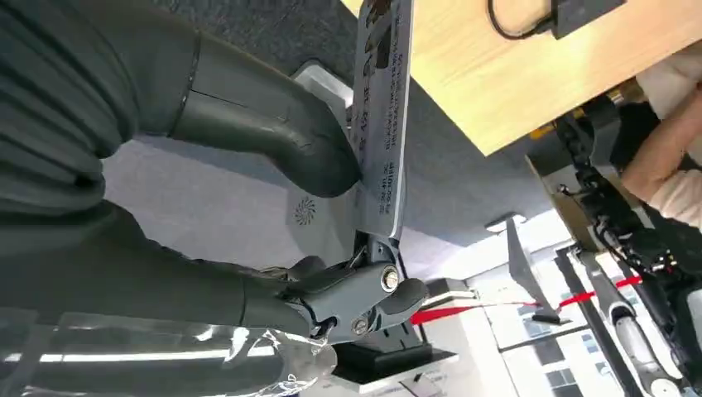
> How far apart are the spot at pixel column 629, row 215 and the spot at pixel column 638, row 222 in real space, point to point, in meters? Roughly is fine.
That's roughly 0.04 m.
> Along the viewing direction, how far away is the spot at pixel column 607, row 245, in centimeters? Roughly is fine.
It's 165 cm away.
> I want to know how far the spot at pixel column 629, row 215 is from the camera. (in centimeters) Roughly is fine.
I'd estimate 157 cm.
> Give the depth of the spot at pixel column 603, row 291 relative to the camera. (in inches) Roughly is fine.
I'd estimate 60 in.
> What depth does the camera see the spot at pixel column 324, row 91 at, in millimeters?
The camera is 1372 mm from the spot at pixel column 324, row 91.
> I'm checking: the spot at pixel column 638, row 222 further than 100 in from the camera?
no
